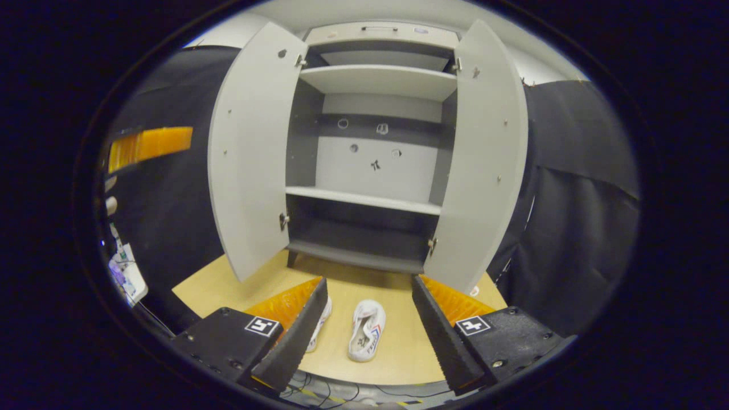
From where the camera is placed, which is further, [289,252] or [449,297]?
[289,252]

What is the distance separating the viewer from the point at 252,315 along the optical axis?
0.068m

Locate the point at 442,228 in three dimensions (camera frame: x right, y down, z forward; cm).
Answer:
(19.5, 5.6, 43.6)

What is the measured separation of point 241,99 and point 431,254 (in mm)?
645

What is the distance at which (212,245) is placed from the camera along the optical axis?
0.549m

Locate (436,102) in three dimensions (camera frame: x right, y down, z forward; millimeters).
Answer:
(283, -488, 571)

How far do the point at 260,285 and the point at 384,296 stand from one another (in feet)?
1.374

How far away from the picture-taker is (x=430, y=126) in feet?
2.053

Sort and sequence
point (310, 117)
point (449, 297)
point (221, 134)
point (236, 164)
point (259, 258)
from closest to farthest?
point (449, 297) < point (221, 134) < point (236, 164) < point (259, 258) < point (310, 117)

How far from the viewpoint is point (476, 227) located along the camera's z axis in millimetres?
270

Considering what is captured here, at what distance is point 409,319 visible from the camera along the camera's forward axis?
43.6cm

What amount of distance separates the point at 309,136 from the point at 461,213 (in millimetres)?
582

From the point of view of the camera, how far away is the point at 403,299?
524mm

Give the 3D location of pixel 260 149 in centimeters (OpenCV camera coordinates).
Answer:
(-25.4, -16.4, 36.5)

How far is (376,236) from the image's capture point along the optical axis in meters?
0.707

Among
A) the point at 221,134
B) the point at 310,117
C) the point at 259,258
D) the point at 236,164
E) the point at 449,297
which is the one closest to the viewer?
the point at 449,297

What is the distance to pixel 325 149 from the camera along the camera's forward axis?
723 millimetres

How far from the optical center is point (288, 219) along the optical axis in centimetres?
55.2

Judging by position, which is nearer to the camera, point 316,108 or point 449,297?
point 449,297

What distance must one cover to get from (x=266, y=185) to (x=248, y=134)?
16.6 centimetres

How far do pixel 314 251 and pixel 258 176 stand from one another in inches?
12.49

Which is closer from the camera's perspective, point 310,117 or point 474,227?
point 474,227

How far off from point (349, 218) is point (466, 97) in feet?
2.245
